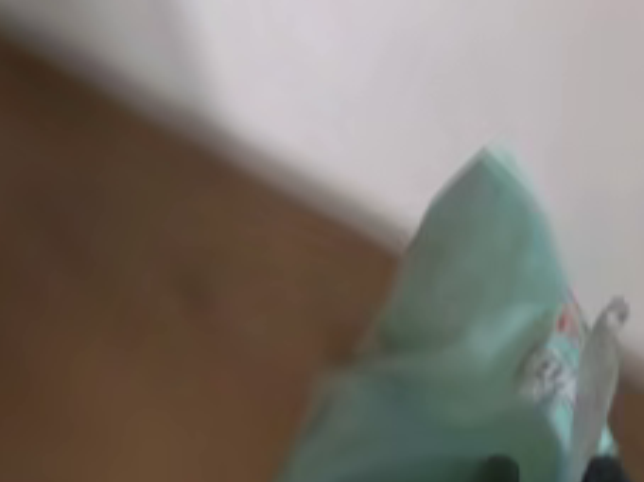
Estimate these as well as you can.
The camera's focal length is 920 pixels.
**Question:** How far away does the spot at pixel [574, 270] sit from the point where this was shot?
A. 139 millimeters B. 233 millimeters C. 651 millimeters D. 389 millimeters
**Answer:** C

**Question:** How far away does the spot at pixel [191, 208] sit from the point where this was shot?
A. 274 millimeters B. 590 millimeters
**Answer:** B

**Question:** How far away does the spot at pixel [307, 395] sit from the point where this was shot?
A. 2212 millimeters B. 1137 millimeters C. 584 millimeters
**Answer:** C

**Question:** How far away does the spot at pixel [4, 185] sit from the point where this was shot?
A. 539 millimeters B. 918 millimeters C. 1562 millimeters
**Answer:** A

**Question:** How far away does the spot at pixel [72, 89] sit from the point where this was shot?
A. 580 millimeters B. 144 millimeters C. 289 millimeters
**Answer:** A

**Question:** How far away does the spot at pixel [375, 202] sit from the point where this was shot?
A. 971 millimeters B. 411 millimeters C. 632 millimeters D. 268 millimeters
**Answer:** C

